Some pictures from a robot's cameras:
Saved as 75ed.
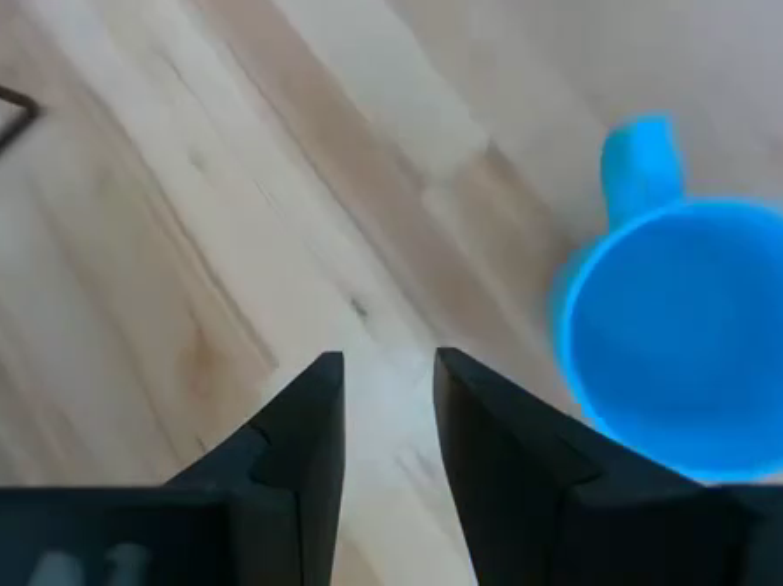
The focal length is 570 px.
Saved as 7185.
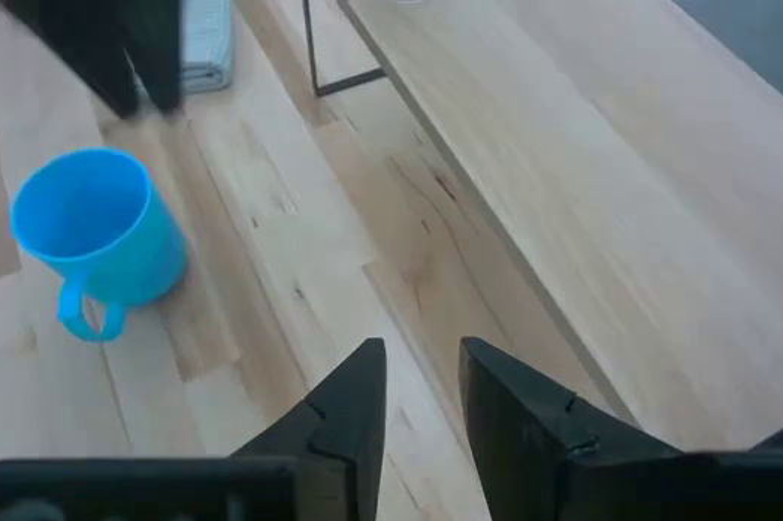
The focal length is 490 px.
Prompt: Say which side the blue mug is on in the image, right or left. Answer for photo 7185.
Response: left

